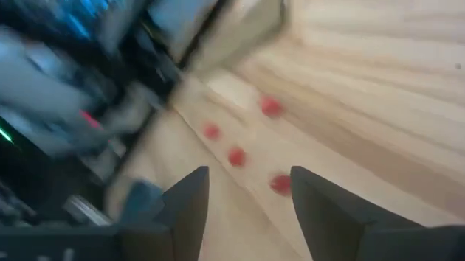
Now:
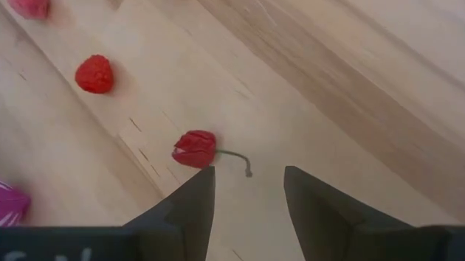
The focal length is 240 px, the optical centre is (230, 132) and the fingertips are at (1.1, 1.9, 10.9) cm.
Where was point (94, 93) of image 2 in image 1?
[234, 166]
